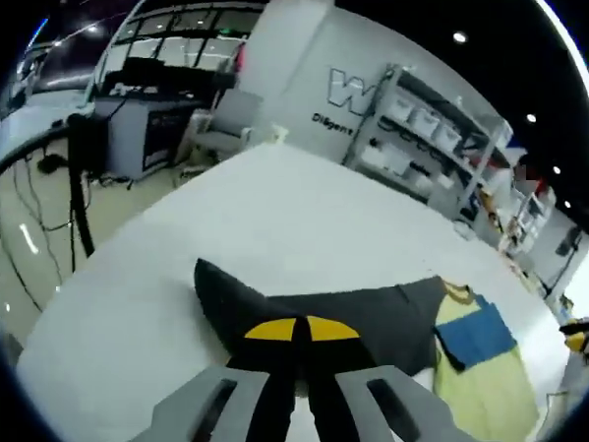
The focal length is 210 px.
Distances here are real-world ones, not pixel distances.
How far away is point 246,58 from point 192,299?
101.92 inches

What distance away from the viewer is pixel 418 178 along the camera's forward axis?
2086 mm

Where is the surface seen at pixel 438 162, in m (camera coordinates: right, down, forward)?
(2.058, -0.847, 2.410)

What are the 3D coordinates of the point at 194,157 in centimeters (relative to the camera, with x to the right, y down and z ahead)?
(-110.9, -70.1, 203.8)

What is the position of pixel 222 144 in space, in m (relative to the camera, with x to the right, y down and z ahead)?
(-0.657, -0.695, 1.734)

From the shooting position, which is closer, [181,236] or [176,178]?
[181,236]

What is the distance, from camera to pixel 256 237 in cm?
27.9

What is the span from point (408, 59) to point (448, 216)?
2.094 m

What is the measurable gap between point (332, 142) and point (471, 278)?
236.4 cm

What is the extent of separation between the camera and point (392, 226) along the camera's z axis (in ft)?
1.661

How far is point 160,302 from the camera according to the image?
149 mm

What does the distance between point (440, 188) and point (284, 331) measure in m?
2.526

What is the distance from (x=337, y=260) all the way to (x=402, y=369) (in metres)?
0.180

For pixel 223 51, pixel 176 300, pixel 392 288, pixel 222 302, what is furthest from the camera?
pixel 223 51

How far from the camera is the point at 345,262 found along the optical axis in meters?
0.301

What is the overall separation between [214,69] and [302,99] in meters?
1.553

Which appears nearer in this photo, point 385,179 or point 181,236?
point 181,236

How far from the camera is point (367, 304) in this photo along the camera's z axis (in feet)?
0.770

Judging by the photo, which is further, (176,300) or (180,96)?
(180,96)

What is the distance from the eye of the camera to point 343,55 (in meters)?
1.919

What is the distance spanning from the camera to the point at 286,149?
2.791 feet

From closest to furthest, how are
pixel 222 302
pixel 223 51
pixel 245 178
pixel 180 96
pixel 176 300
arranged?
pixel 222 302 → pixel 176 300 → pixel 245 178 → pixel 180 96 → pixel 223 51

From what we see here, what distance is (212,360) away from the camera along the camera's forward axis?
0.415ft
